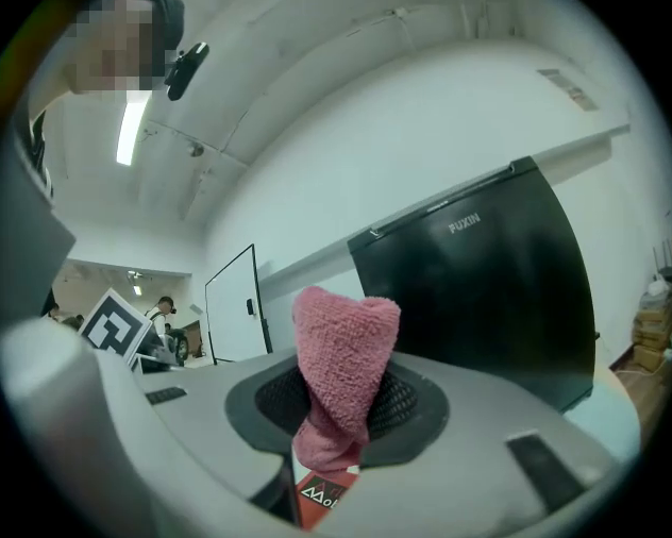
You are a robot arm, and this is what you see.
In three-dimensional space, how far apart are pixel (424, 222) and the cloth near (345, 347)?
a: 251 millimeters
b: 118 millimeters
a: 251 millimeters
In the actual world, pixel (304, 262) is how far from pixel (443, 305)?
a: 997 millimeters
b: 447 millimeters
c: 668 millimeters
a: 997 millimeters
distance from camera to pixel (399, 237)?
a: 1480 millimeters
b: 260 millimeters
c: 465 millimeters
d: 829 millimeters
b: 260 millimeters
